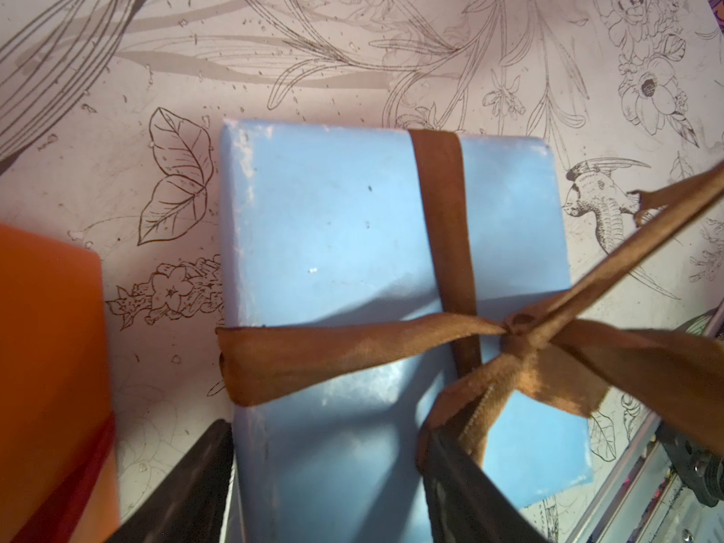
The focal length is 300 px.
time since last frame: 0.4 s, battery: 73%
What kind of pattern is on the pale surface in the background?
Line drawings of plants and birds

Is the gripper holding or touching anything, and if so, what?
Can't tell for sure; its fingers are over the blue box

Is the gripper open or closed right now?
The gripper is open, with its fingers spread apart.

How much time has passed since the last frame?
It has been 0.4 s since the last frame.

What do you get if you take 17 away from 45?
28

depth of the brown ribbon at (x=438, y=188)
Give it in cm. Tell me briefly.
The depth is 10.9 cm.

